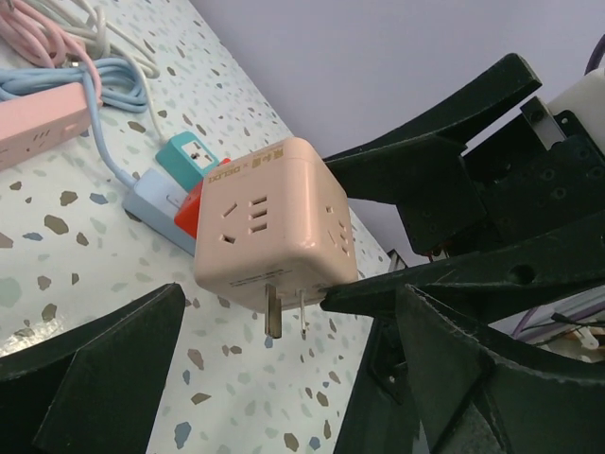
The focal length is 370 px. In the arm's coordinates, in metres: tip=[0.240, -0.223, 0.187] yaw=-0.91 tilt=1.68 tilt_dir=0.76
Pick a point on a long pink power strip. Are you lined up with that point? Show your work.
Long pink power strip: pixel (44, 118)
Where the gripper would land if lowered straight down: (288, 290)
Error right in the picture: about -0.138 m
Error up in the picture: about 0.172 m
Picture right, in the arm's axes = (cos(yaw), sin(yaw)) = (cos(-0.91), sin(-0.91)) = (0.614, -0.790)
Picture up, in the arm's axes = (-sin(yaw), cos(yaw)) = (0.790, 0.614)
Move = error right * picture right + error up * picture up = -0.138 * (0.614, -0.790) + 0.172 * (0.790, 0.614) = (0.051, 0.215) m
Target = tip + move = (0.240, -0.223) + (0.051, 0.215) = (0.291, -0.008) m
Distance to move = sqrt(0.051^2 + 0.215^2) = 0.221 m
Lined up (within 0.02 m)? 0.221 >= 0.02, so no
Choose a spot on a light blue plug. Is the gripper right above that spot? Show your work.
Light blue plug: pixel (154, 200)
Where the gripper would land if lowered straight down: (288, 290)
Error right in the picture: about -0.036 m
Error up in the picture: about 0.181 m
Picture right, in the arm's axes = (cos(yaw), sin(yaw)) = (cos(-0.91), sin(-0.91)) = (0.614, -0.790)
Picture up, in the arm's axes = (-sin(yaw), cos(yaw)) = (0.790, 0.614)
Move = error right * picture right + error up * picture up = -0.036 * (0.614, -0.790) + 0.181 * (0.790, 0.614) = (0.121, 0.140) m
Target = tip + move = (0.240, -0.223) + (0.121, 0.140) = (0.361, -0.083) m
Distance to move = sqrt(0.121^2 + 0.140^2) = 0.185 m
Lined up (within 0.02 m)? 0.185 >= 0.02, so no
